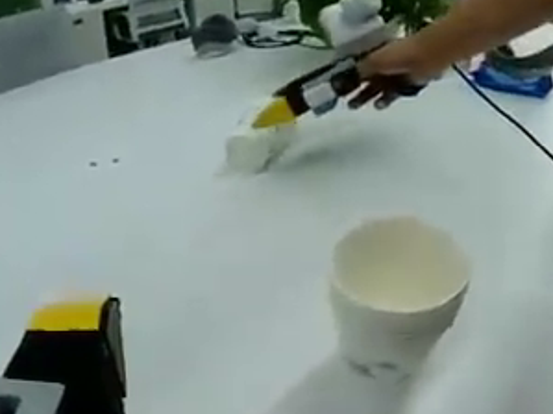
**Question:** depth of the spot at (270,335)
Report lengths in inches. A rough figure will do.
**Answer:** 11 inches

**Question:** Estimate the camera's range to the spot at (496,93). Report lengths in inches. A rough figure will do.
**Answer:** 26 inches

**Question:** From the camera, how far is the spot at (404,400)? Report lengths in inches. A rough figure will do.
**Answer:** 9 inches

